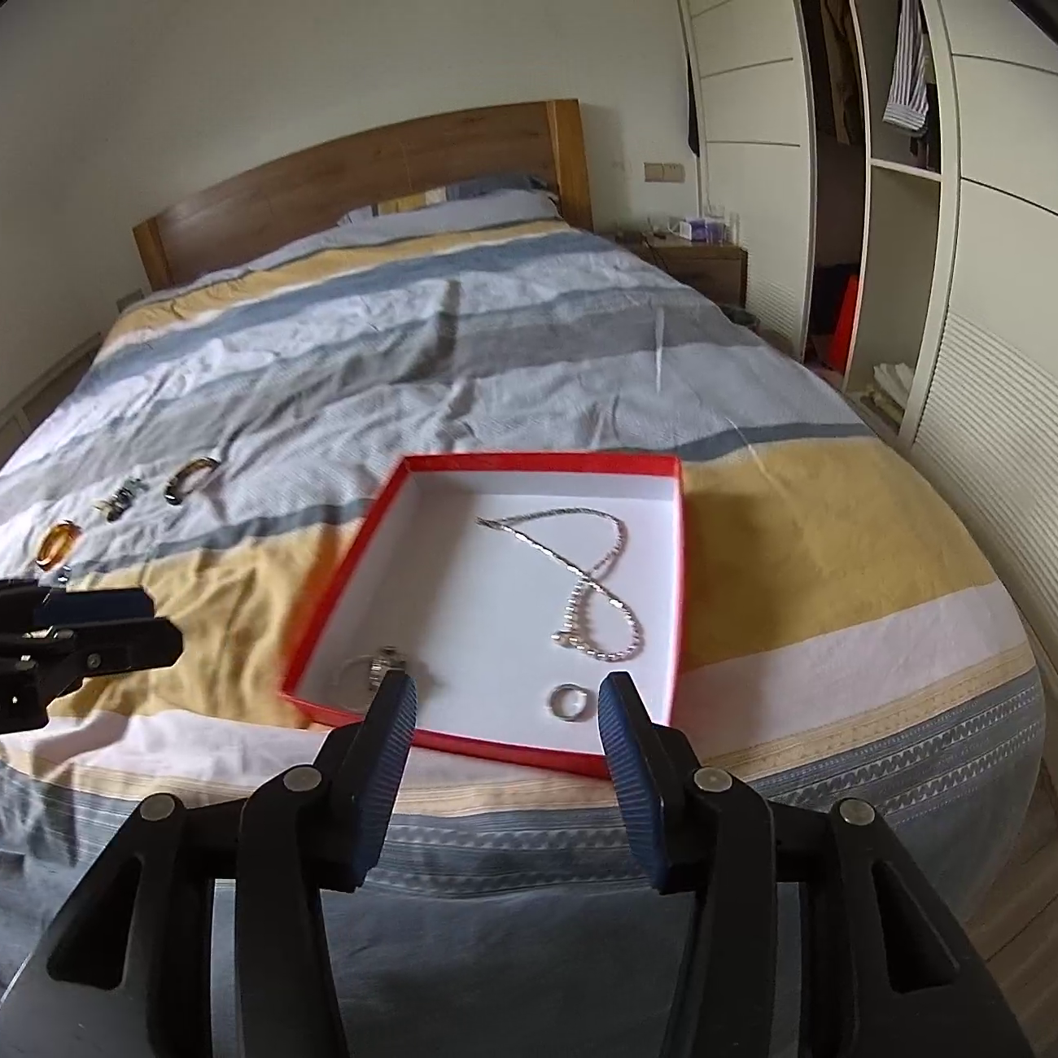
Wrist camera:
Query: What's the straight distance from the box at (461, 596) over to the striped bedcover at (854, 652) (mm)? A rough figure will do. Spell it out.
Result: two hundred forty-five millimetres
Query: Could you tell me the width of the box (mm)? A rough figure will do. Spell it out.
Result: two hundred fifteen millimetres
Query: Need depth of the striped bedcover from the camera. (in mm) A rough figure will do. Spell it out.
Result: two hundred thirty-one millimetres
